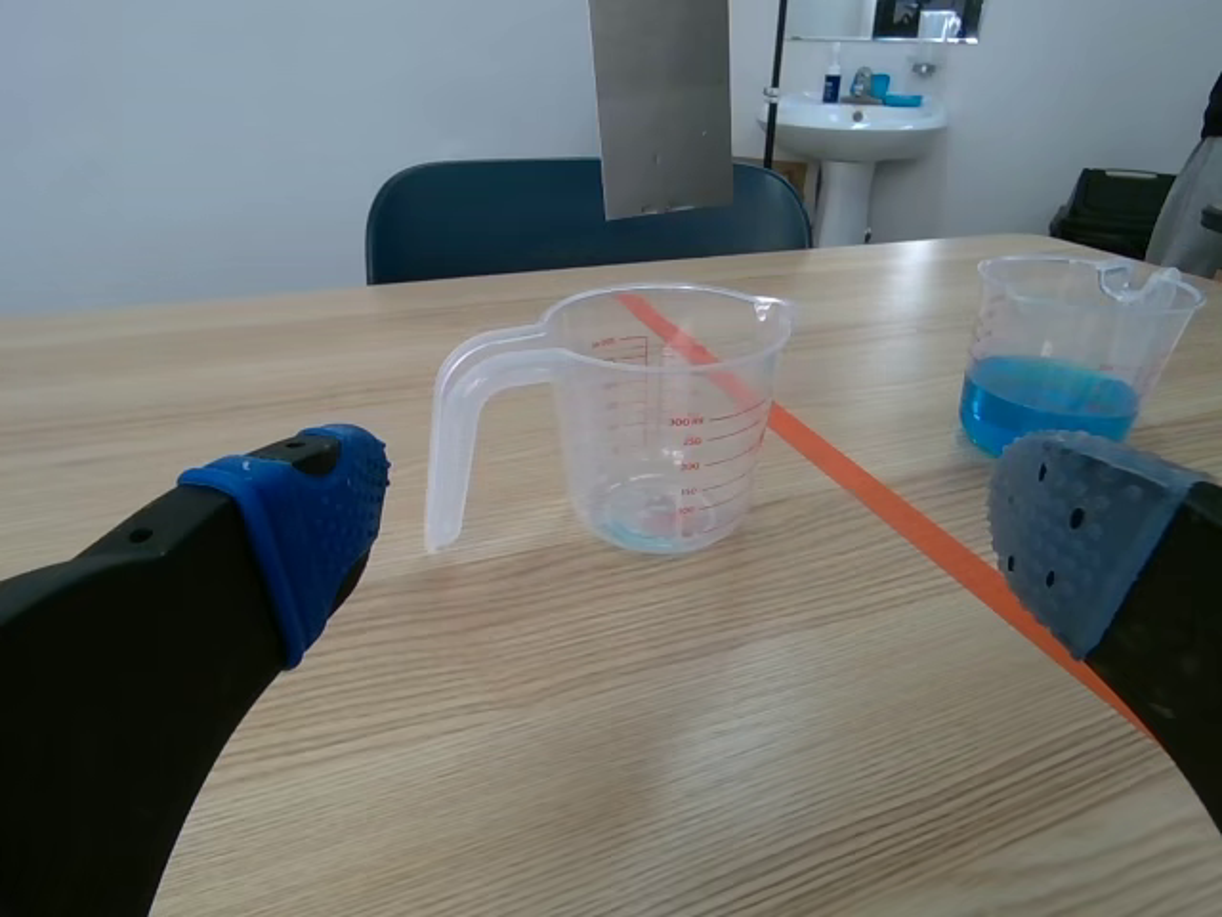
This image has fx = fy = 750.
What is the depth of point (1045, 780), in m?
0.208
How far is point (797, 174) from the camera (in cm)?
214.5
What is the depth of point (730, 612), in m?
0.269
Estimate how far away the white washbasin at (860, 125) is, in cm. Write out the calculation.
Actual size ≈ 13.9 cm
Opposite edges: (859, 160), (862, 105)
Apparent size = √((862 − 859)² + (160 − 105)²) = 55 px
Distance = focal length × actual size ÷ apparent size = 750 × 13.9 ÷ 55 = 189.5 cm
